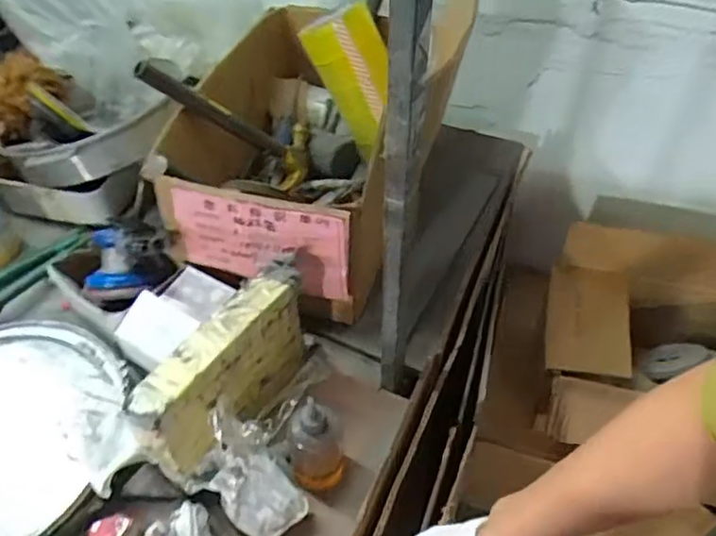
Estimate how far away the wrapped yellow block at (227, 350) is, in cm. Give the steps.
Edge pixels: (148, 442), (297, 302)
Physical size ~ 23.2 cm
Size in the image = sqrt((297 - 148)**2 + (442 - 302)**2) = 204 px
Focal length ~ 620 px
Distance = focal length * physical size / size in the image = 620 * 23.2 / 204 = 70.5 cm
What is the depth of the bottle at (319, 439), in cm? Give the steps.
Edge pixels: (309, 396), (321, 492)
Physical size ~ 10.4 cm
Size in the image = sqrt((321 - 309)**2 + (492 - 396)**2) = 97 px
Distance = focal length * physical size / size in the image = 620 * 10.4 / 97 = 66.5 cm
